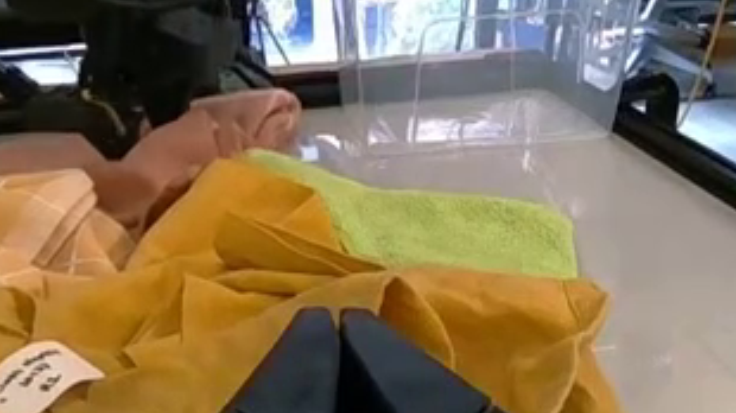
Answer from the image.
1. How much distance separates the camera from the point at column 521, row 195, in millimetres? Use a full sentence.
The point at column 521, row 195 sits 577 millimetres from the camera.
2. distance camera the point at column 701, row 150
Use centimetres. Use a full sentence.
The point at column 701, row 150 sits 62 centimetres from the camera.
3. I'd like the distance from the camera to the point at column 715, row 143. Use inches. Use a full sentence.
Looking through the camera, the point at column 715, row 143 is about 122 inches away.
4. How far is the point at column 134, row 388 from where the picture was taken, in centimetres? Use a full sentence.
The point at column 134, row 388 appears at a camera distance of 30 centimetres.
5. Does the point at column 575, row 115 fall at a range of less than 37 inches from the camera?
yes
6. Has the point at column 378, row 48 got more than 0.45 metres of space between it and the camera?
yes
